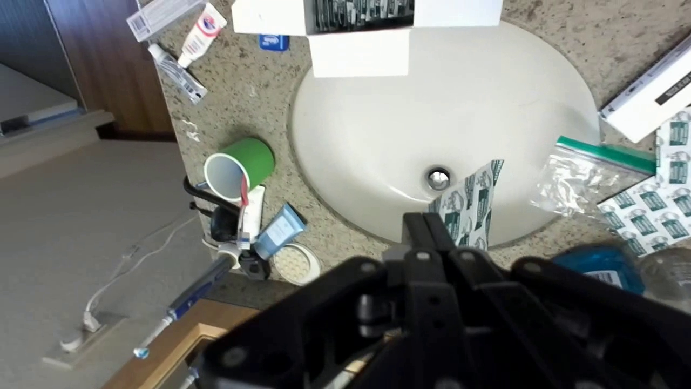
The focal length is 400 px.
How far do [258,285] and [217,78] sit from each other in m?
0.379

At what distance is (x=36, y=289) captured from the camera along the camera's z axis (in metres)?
0.786

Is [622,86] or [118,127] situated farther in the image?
[118,127]

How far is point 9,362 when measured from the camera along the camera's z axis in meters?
0.628

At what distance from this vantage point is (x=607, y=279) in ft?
1.573

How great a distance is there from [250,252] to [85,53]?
1.612 metres

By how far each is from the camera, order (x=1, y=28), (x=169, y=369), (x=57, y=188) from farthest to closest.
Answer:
(x=1, y=28) → (x=57, y=188) → (x=169, y=369)

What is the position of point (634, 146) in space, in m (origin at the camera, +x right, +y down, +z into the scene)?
(0.331, -0.057, 0.460)

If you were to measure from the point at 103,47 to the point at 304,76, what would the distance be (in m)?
1.593

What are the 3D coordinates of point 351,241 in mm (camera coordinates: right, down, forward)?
(5, 76, 655)

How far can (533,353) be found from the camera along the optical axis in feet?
0.259

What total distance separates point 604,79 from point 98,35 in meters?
1.927

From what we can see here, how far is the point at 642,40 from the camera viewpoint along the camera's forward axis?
41.3cm

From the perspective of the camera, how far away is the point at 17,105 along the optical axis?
1.729 m

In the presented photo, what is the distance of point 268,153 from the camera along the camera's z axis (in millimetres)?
613

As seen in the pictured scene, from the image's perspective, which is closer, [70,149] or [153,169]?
[153,169]

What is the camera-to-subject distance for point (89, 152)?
1659 mm

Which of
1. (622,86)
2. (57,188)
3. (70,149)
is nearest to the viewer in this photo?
(622,86)

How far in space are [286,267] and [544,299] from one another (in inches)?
25.66

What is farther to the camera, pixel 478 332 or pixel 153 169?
pixel 153 169

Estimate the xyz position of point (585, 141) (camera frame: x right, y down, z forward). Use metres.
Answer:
(0.284, -0.064, 0.475)

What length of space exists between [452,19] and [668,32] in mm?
264

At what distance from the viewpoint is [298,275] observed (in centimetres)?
73.3
